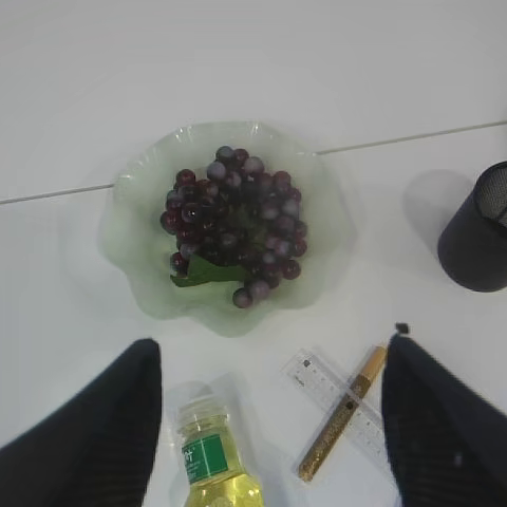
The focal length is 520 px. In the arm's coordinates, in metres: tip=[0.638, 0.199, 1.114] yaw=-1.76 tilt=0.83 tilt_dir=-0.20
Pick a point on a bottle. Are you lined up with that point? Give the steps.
Bottle: at (221, 483)
Spot straight below the gripper: (259, 462)
Gap right in the picture ≈ -0.028 m
Gap up in the picture ≈ -0.017 m
Picture right, in the arm's axes = (cos(yaw), sin(yaw)) = (cos(-1.76), sin(-1.76)) = (-0.188, -0.982)
Picture up, in the arm's axes = (-sin(yaw), cos(yaw)) = (0.982, -0.188)
Move = gap right × picture right + gap up × picture up = -0.028 × (-0.188, -0.982) + (-0.017) × (0.982, -0.188) = (-0.011, 0.031) m
Goal = tip + move = (0.638, 0.199) + (-0.011, 0.031) = (0.627, 0.230) m
Distance to move = √((-0.011)² + 0.031²) = 0.033 m
Lined up (within 0.02 m)? 0.033 ≥ 0.02, so no
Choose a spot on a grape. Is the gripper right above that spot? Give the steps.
Grape: at (216, 171)
Spot straight below the gripper: (259, 462)
Gap right in the picture ≈ -0.044 m
Gap up in the picture ≈ 0.240 m
Picture right, in the arm's axes = (cos(yaw), sin(yaw)) = (cos(-1.76), sin(-1.76)) = (-0.188, -0.982)
Picture up, in the arm's axes = (-sin(yaw), cos(yaw)) = (0.982, -0.188)
Move = gap right × picture right + gap up × picture up = -0.044 × (-0.188, -0.982) + 0.240 × (0.982, -0.188) = (0.244, -0.002) m
Goal = tip + move = (0.638, 0.199) + (0.244, -0.002) = (0.882, 0.197) m
Distance to move = √(0.244² + (-0.002)²) = 0.244 m
Lined up (within 0.02 m)? 0.244 ≥ 0.02, so no
